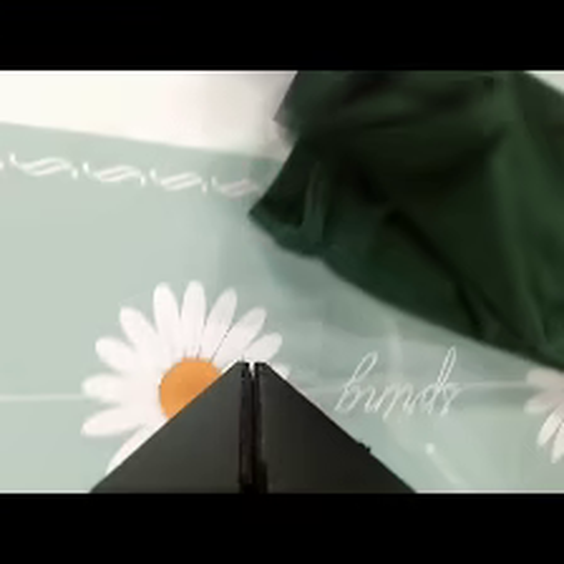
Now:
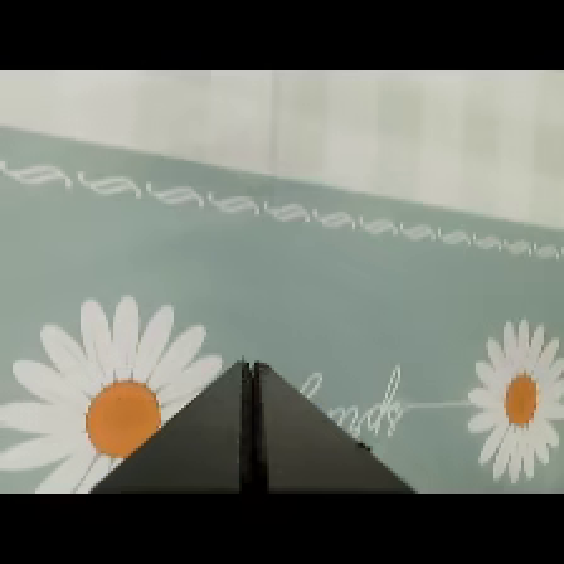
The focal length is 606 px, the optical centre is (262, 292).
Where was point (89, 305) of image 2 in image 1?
[160, 289]
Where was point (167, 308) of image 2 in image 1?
[230, 292]
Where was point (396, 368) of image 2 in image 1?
[452, 347]
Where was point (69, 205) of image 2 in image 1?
[141, 200]
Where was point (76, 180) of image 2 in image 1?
[149, 177]
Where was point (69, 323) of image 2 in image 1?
[143, 305]
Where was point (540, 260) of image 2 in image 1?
out of view
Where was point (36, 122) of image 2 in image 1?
[112, 126]
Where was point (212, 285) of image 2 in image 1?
[272, 270]
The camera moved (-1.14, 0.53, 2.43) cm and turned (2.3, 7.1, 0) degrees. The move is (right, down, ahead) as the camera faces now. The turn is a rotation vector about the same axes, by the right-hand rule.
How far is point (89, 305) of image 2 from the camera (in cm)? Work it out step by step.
Same point in image 1: (160, 289)
Lens distortion: small
With the camera's turn undone = (160, 289) rotated by (-2.3, -7.1, 0) degrees = (81, 314)
Parallax in y = 314 - 305 = 9 px, too small to triangulate
Depth by eye: about 29.7 cm
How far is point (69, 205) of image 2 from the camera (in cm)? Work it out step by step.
Same point in image 1: (141, 200)
Lens distortion: small
With the camera's turn undone = (141, 200) rotated by (-2.3, -7.1, 0) degrees = (61, 222)
Parallax in y = 222 - 205 = 17 px
Pixels from centre = 222 - 292 = -70 px
Depth = (focal length * move down - pixels from centre * move ahead) / parallax = (606 * 0.53 - (-70) * 2.43) / 17 = (321.18 - (-170.1)) / 17 = 491.28 / 17 = 28.9 cm
